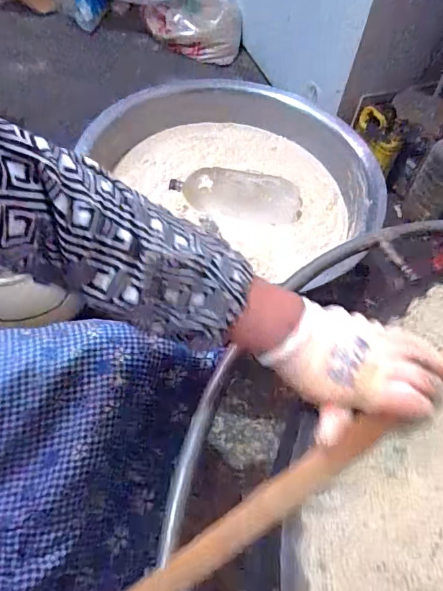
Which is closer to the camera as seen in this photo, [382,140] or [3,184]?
[3,184]

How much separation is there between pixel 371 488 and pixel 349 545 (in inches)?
1.80

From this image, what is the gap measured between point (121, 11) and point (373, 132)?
1031mm

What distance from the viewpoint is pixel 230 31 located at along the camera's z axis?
1574 millimetres

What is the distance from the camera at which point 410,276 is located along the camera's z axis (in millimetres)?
682

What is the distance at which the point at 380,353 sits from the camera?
394 millimetres

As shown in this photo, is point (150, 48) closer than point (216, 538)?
No

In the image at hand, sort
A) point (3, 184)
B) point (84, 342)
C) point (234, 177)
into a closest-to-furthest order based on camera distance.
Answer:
point (3, 184), point (84, 342), point (234, 177)

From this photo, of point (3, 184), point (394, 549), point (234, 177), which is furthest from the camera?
point (234, 177)

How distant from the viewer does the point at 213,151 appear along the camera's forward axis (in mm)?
940

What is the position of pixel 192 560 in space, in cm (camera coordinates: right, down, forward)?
(-1.9, 17.7, 34.9)

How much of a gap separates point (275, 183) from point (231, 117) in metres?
0.249

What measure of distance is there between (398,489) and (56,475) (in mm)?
298

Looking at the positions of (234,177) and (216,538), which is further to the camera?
(234,177)

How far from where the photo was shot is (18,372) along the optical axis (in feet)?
1.525

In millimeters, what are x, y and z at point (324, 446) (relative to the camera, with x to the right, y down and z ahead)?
(81, 114, 387)

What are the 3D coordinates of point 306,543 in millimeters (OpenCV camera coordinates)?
(64, 183, 382)

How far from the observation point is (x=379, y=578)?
1.225 feet

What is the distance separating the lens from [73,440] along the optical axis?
464 millimetres

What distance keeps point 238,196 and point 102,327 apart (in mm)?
421

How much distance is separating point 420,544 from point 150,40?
5.668ft

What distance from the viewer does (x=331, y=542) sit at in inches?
15.10

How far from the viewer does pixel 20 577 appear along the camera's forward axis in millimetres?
416
